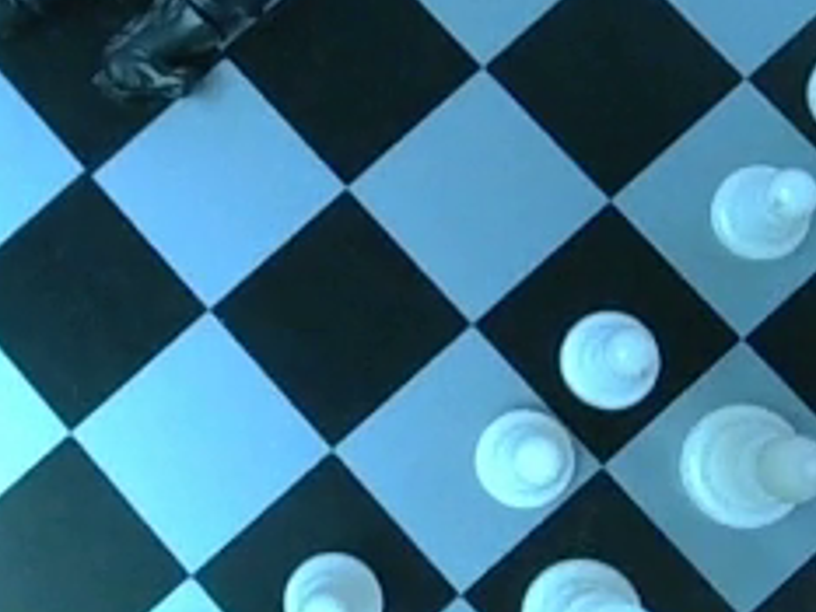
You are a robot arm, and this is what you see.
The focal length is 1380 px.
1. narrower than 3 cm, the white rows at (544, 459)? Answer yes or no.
Yes
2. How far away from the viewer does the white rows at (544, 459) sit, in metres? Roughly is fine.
It's 0.22 m away.
